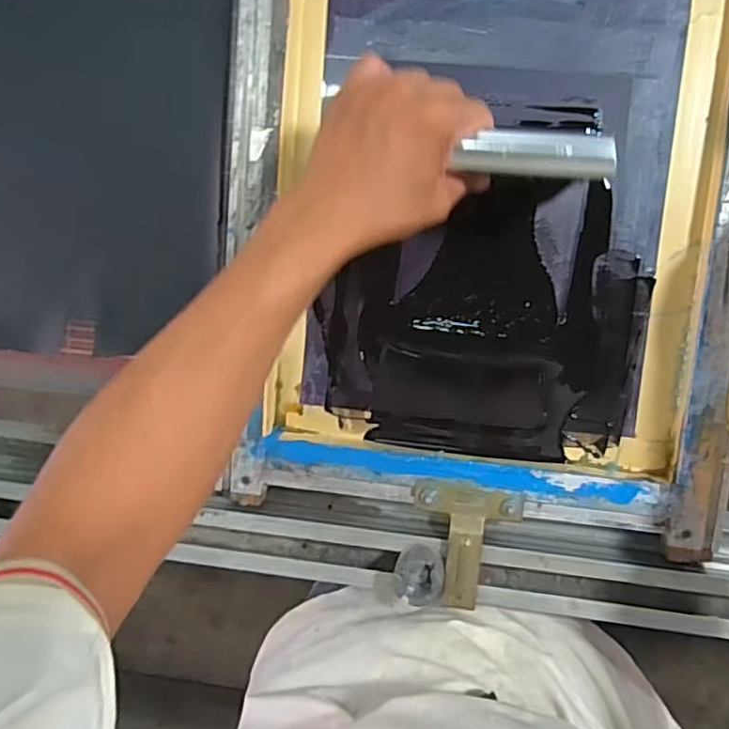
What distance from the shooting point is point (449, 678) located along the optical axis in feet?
1.406

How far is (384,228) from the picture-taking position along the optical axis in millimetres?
334

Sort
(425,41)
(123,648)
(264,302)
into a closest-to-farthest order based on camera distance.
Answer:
(264,302)
(425,41)
(123,648)

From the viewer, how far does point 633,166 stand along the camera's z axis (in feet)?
1.424

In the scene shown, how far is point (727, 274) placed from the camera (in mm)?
408

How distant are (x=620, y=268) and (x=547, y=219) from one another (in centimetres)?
6.8

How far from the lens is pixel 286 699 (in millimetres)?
464

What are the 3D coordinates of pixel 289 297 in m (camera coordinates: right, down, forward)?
(-0.036, -0.036, 0.323)

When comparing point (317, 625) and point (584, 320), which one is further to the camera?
point (317, 625)

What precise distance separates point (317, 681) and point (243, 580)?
119.8 centimetres

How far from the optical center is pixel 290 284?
1.054ft

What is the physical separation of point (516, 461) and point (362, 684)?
0.626ft

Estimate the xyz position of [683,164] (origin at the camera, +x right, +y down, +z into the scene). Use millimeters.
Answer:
(238, -148, 422)

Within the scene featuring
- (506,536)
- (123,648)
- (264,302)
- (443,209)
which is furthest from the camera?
(123,648)

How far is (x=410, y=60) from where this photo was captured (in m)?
0.456

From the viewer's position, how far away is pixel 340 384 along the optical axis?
1.692 ft

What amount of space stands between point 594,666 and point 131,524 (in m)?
0.369

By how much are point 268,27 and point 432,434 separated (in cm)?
33.7

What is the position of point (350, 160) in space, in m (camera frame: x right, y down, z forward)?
(-0.005, -0.109, 0.323)

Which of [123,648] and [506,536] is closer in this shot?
[506,536]

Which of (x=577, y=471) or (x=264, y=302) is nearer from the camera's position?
(x=264, y=302)

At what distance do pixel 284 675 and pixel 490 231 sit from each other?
370 mm

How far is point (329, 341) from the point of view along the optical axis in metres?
0.510
